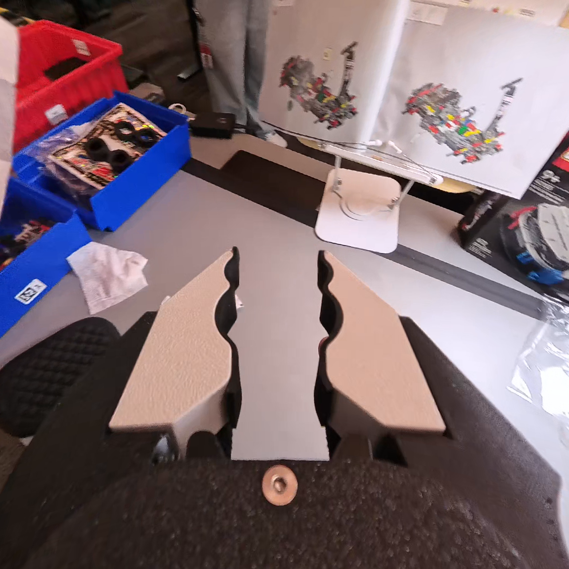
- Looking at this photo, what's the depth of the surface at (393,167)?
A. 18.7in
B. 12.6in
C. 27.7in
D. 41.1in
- A
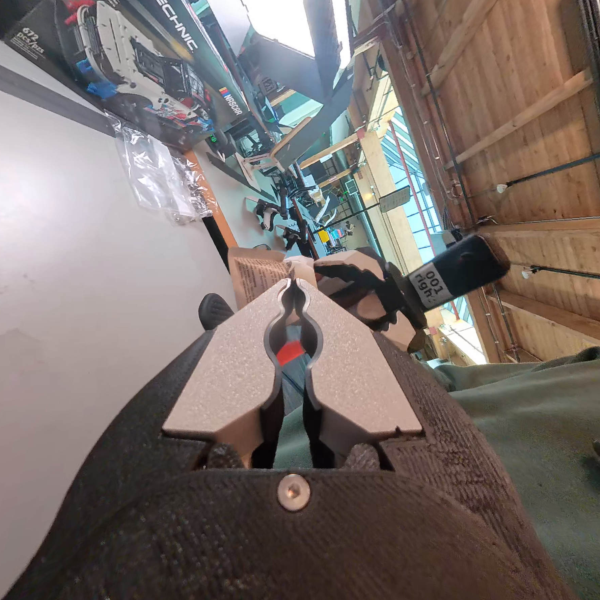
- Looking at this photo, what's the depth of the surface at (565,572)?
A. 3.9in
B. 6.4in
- B
